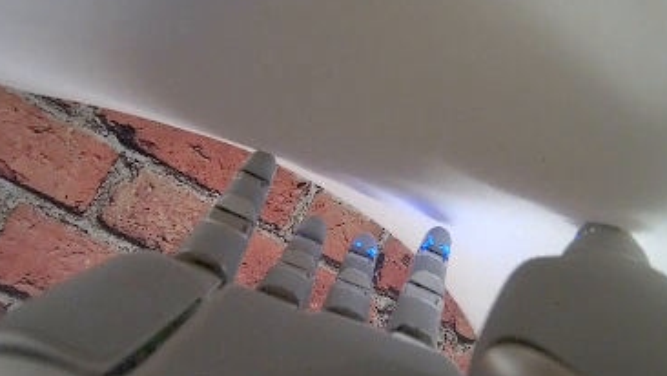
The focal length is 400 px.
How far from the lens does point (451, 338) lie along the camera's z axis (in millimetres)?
478

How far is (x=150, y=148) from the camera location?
0.380 metres

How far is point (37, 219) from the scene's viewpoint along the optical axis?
0.355 metres

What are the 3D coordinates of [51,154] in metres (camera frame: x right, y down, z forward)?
(-0.225, -0.023, 0.359)

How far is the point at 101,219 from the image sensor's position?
1.209 ft

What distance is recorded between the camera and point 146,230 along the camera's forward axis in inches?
14.90

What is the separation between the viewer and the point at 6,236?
0.350 m

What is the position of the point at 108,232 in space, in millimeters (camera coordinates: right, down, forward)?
(-190, 37, 370)

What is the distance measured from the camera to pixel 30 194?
0.355 m

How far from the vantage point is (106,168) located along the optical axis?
0.370m

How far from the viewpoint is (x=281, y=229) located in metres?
0.415
